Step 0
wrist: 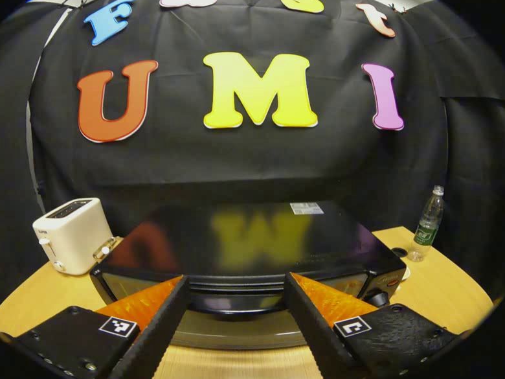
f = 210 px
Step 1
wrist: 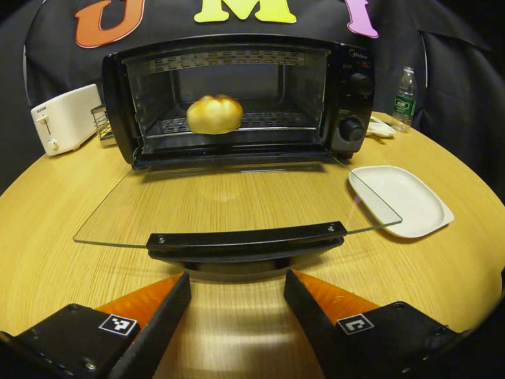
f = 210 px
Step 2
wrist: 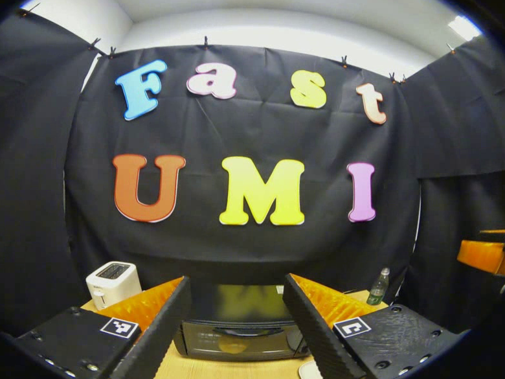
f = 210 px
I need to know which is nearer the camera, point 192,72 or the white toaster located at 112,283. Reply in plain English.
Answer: The white toaster located at 112,283, by the look of it.
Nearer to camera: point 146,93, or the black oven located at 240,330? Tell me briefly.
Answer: The black oven located at 240,330.
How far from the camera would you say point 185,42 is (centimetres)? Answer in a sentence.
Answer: The camera is 82.8 centimetres from point 185,42.
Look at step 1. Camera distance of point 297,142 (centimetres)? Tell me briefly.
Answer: About 25.8 centimetres from the camera.
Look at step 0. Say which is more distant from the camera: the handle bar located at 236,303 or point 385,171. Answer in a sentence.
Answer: It's point 385,171.
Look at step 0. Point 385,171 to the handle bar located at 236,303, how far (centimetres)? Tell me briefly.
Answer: About 65.8 centimetres apart.
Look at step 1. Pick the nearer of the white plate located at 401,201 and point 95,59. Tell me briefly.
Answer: Should be the white plate located at 401,201.
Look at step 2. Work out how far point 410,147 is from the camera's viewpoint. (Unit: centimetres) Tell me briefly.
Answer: Depth: 80.3 centimetres.
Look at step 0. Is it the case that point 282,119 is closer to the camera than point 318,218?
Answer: No
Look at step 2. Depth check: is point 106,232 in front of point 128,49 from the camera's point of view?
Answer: Yes
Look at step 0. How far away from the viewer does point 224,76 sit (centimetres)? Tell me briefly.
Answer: Looks like 47.1 centimetres.
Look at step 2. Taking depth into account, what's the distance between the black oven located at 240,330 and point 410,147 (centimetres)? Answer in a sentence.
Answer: It comes to 110.8 centimetres.
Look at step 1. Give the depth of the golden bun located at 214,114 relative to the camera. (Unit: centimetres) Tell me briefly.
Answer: Roughly 20.5 centimetres from the viewpoint.
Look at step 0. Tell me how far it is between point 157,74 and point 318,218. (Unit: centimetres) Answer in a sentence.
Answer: I get 56.9 centimetres.
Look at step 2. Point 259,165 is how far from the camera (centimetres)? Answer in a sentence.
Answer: It's 77.2 centimetres away.
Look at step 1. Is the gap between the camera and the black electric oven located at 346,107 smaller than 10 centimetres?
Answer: No
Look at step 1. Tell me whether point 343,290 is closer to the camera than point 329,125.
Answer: Yes
